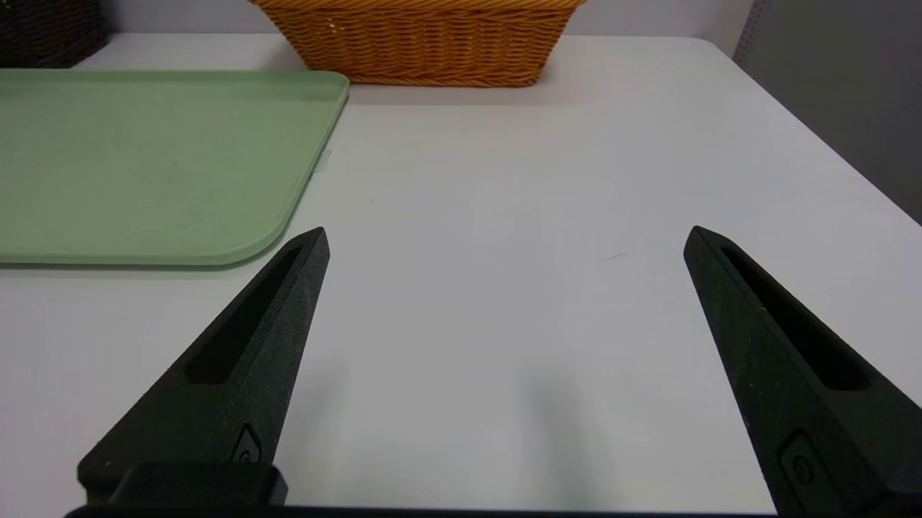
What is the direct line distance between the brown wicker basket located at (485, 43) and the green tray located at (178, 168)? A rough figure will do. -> 265 millimeters
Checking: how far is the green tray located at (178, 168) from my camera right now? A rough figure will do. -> 331 millimeters
